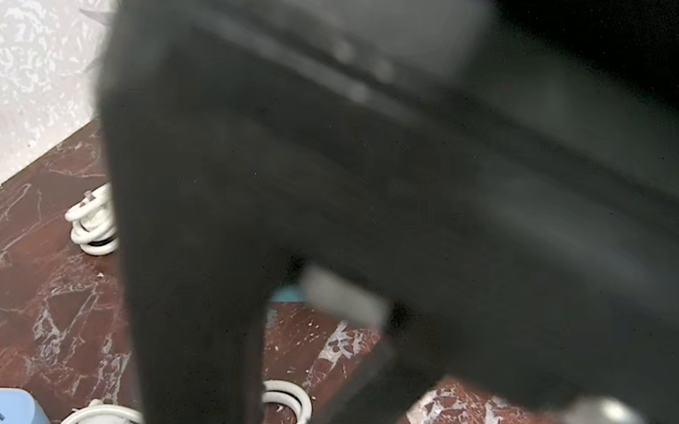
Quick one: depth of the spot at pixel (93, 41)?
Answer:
roughly 27.4 inches
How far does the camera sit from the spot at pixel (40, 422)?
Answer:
roughly 10.8 inches
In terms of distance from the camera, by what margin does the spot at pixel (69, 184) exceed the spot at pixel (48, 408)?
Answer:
roughly 9.0 inches
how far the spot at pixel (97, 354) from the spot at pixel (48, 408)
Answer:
roughly 1.9 inches
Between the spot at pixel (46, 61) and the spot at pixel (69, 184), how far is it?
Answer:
roughly 7.8 inches
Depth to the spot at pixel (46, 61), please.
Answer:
roughly 24.9 inches
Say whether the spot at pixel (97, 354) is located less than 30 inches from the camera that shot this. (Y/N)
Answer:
Y
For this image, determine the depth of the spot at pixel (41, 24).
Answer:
roughly 24.4 inches
